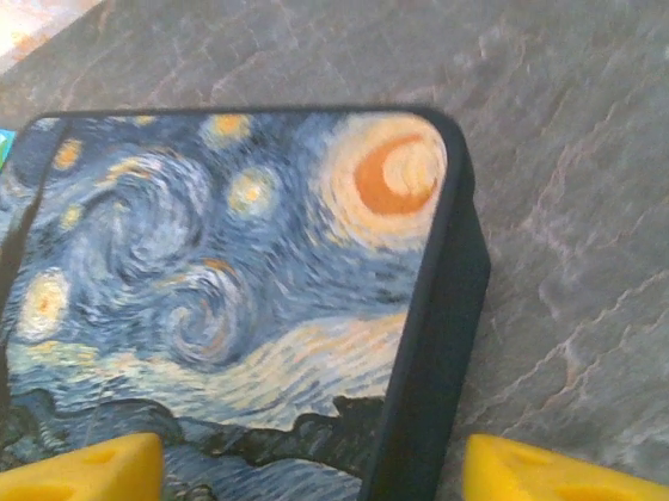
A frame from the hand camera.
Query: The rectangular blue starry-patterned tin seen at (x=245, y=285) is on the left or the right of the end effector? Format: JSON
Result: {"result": "left"}
